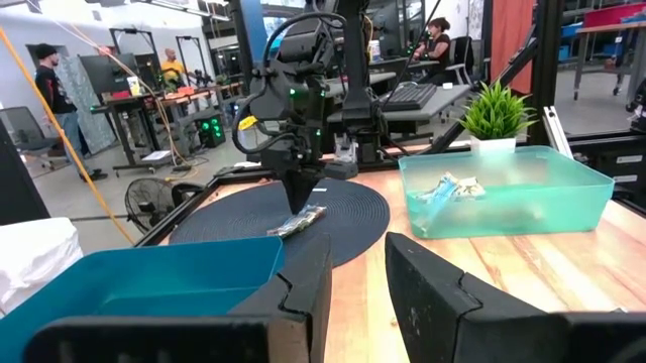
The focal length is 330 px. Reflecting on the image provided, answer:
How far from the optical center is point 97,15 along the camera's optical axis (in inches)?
155.90

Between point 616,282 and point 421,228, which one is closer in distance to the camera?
point 616,282

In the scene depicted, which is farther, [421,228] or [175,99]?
[175,99]

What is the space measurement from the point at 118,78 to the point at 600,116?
16.548 ft

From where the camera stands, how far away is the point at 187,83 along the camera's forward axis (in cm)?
426.6

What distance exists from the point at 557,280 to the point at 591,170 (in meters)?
0.179

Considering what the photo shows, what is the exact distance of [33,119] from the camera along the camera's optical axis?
13.560ft

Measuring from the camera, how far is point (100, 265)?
0.403 m

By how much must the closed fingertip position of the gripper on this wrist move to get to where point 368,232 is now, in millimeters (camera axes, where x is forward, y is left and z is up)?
(389, -56, -53)

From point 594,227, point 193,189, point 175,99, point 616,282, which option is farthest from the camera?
point 175,99

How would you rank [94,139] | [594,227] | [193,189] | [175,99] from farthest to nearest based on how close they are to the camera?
1. [94,139]
2. [175,99]
3. [193,189]
4. [594,227]

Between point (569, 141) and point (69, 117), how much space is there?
14.564 ft

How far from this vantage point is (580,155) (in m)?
0.690

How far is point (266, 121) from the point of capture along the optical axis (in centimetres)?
45.9

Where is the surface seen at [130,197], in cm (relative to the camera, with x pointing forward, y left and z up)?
(207.4, 124.6, -7.9)

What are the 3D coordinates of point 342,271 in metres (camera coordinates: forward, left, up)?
(0.418, -0.022, -0.111)

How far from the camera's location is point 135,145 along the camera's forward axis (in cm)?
403.8

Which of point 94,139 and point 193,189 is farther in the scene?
point 94,139

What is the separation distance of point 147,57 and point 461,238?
431.0cm

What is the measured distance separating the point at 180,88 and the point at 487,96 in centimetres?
416.7

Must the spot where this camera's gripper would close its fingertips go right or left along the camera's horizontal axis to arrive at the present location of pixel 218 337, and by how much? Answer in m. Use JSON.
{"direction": "left", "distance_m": 0.022}

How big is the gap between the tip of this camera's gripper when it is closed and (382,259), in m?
0.339

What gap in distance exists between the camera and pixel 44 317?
1.149ft

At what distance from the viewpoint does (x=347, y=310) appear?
0.355 meters

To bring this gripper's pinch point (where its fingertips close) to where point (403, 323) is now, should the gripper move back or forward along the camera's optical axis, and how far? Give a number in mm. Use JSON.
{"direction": "back", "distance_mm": 22}

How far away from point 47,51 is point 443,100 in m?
4.294

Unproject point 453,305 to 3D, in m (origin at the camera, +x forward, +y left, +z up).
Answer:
(0.061, -0.024, -0.023)
